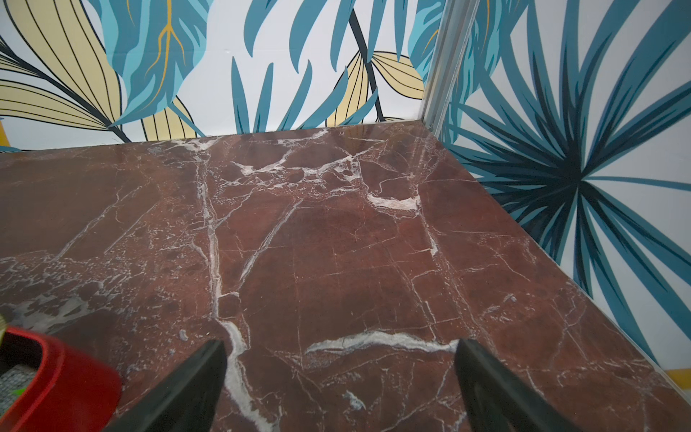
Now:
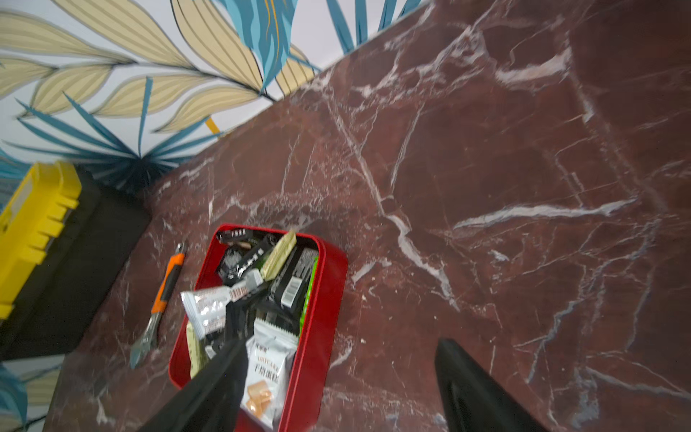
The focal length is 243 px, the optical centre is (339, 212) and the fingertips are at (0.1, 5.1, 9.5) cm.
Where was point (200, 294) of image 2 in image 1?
out of view
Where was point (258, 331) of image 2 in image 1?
out of view
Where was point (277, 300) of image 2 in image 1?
out of view
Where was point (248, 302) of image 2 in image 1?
out of view
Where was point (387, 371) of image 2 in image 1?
out of view
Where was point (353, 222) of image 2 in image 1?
[163, 325]
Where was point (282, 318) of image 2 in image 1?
out of view
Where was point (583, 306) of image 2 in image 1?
out of view
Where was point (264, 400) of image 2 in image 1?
out of view
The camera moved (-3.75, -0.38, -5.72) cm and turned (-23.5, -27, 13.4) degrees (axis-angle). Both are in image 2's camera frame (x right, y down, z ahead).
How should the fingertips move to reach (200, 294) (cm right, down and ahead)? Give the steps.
Match in image 1: out of view, so can't triangulate
Estimated depth ≈ 29.2 cm
Right of the camera ≈ -16.7 cm
Down from the camera ≈ 9.2 cm
Offset = (right, down, depth) − fingertips = (-16.7, 9.2, 29.2) − (0.1, 5.1, 9.5) = (-16.8, 4.1, 19.7) cm
Between the fingers? no
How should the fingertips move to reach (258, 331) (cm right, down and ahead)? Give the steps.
Match in image 1: out of view, so can't triangulate
Estimated depth ≈ 25.1 cm
Right of the camera ≈ -8.3 cm
Down from the camera ≈ 11.5 cm
Offset = (right, down, depth) − fingertips = (-8.3, 11.5, 25.1) − (0.1, 5.1, 9.5) = (-8.4, 6.4, 15.6) cm
Between the fingers? no
